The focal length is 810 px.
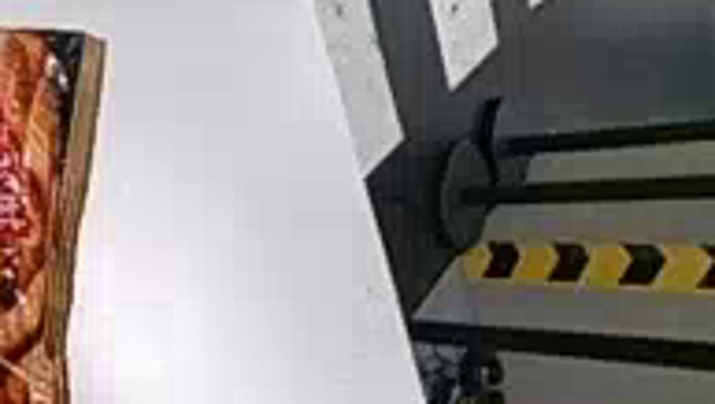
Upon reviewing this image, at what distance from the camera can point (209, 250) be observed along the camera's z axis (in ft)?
1.443

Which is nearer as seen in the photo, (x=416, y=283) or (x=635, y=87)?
(x=416, y=283)

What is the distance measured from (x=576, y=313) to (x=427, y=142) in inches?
26.06

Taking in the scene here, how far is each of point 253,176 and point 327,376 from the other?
153 millimetres

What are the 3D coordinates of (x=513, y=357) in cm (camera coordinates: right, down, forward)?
(47.1, 49.2, 263.4)

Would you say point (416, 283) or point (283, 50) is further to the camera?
point (416, 283)

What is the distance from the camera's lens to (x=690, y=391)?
2.399m

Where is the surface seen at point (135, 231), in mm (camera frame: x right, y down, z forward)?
(-111, 14, 391)

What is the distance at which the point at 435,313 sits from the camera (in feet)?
7.968

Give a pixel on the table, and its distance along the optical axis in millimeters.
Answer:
(201, 287), 433 millimeters

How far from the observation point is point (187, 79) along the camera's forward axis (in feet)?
1.404

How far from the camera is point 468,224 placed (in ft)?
8.253

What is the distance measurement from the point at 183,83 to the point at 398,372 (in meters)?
0.303

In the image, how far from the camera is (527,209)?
261.0 centimetres

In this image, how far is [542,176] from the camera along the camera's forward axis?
121.98 inches

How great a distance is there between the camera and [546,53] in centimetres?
321.4

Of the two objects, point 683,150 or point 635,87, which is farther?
point 635,87

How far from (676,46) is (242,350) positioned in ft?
16.245
